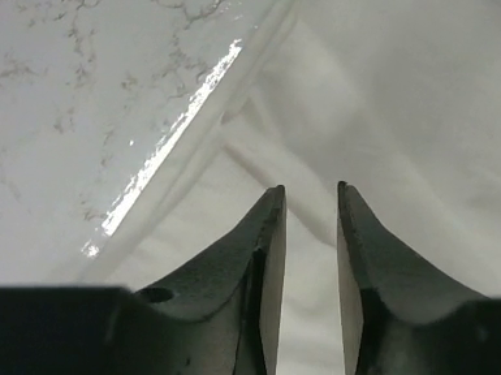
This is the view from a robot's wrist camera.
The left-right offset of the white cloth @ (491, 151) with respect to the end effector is 8 centimetres to the right.
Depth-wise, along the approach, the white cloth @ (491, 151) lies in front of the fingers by 5 centimetres.
